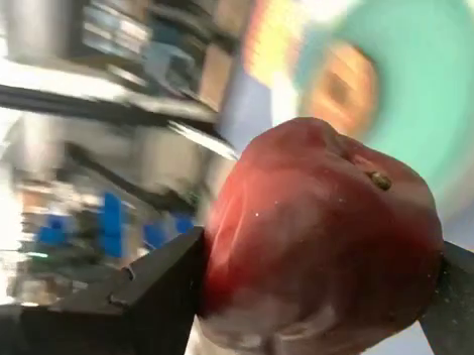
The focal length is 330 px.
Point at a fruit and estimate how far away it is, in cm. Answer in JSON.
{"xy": [322, 236], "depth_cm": 6.7}
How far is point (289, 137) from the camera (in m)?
0.086
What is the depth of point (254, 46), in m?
0.501
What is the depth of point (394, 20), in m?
0.307
